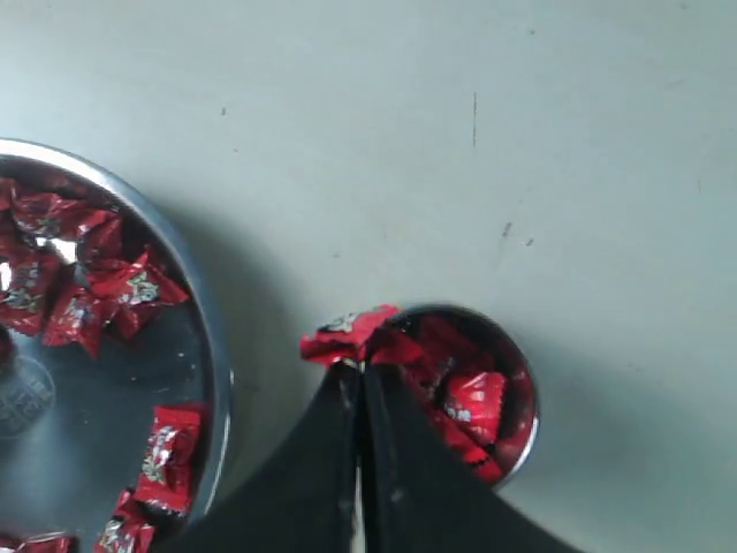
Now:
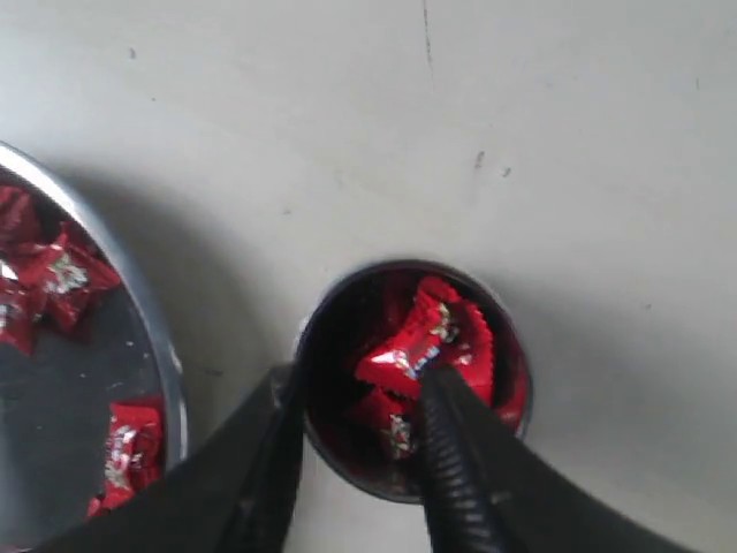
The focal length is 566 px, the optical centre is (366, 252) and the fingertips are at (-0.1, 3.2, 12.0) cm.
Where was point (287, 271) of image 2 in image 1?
[329, 305]
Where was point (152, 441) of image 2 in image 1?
[190, 442]
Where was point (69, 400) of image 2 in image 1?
[117, 399]
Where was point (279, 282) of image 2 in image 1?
[320, 314]
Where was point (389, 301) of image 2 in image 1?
[423, 337]
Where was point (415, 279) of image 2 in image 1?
[445, 321]
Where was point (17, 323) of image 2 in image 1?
[89, 326]
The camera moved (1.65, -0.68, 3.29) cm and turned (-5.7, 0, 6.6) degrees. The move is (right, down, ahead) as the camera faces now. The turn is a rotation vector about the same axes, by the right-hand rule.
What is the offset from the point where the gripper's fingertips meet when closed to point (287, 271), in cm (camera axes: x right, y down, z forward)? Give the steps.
In image 1: (329, 305)
Lens distortion: small
With the camera's turn undone = (329, 305) rotated by (5.7, 0, -6.6) degrees = (332, 253)
Parallax in x = 332 − 287 = 45 px
Pixels from centre = 332 − 366 = -34 px
Depth = (focal length × move right − pixels from centre × move ahead) / parallax = (566 × 1.65 − (-34) × 3.29) / 45 = (933.9 − (-111.86)) / 45 = 1045.76 / 45 = 23.2 cm
Right of the camera = (x − centre x) × depth / focal length = (287 − 366) × 23.2 / 566 = -3.2 cm
Down from the camera = (y − centre y) × depth / focal length = (271 − 252) × 23.2 / 566 = 0.8 cm
From the fingertips = (right, down, depth) − fingertips = (-3.2, 0.8, 23.2) − (-0.1, 3.2, 12.0) = (-3.1, -2.4, 11.2) cm
If I closed now, would that point be between the fingertips? no
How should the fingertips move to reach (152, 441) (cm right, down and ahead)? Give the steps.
In image 1: (190, 442)
Lens distortion: small
With the camera's turn undone = (190, 442) rotated by (5.7, 0, -6.6) degrees = (214, 399)
Parallax in x = 214 − 152 = 62 px
Pixels from centre = 214 − 366 = -152 px
Depth = (focal length × move right − pixels from centre × move ahead) / parallax = (566 × 1.65 − (-152) × 3.29) / 62 = (933.9 − (-500.08)) / 62 = 1433.98 / 62 = 23.1 cm
Right of the camera ≈ -8.6 cm
Down from the camera ≈ 7.6 cm
From the fingertips = (right, down, depth) − fingertips = (-8.6, 7.6, 23.1) − (-0.1, 3.2, 12.0) = (-8.5, 4.4, 11.1) cm
If I closed now, would that point be between the fingertips? no
